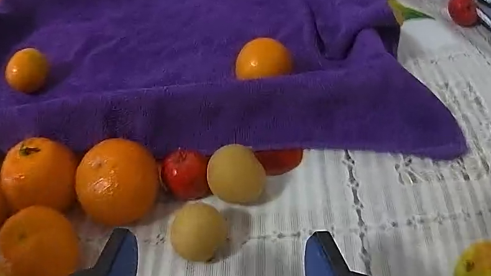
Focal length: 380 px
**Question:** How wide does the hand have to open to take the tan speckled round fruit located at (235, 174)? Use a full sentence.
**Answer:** The tan speckled round fruit located at (235, 174) is roughly 2.7 cm across.

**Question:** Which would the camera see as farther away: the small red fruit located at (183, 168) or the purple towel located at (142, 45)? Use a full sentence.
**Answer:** Of the small red fruit located at (183, 168) and the purple towel located at (142, 45), the one farther from the camera is the purple towel.

